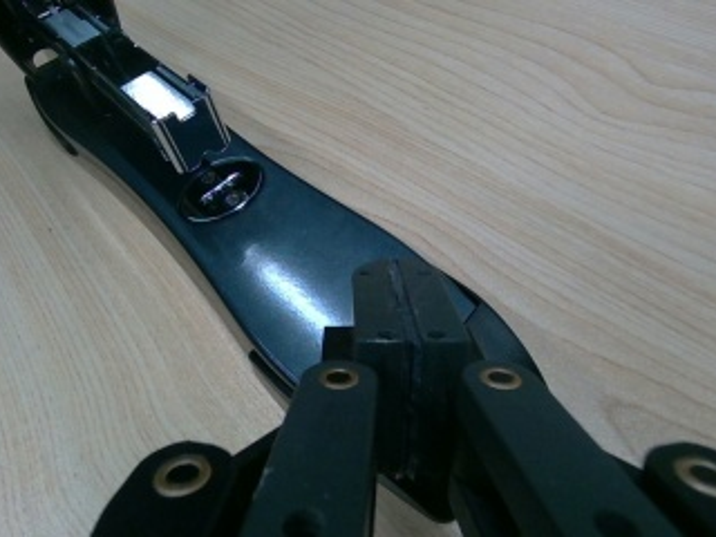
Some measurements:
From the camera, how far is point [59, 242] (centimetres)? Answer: It's 16.9 centimetres away.
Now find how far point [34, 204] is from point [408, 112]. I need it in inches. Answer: approx 5.8 inches
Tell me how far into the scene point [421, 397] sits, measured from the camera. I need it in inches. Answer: Maybe 3.0 inches.
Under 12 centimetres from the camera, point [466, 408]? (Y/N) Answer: Y
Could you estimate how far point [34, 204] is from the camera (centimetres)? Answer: The camera is 18.3 centimetres from point [34, 204].
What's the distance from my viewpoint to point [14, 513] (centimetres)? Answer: Approximately 11.6 centimetres.
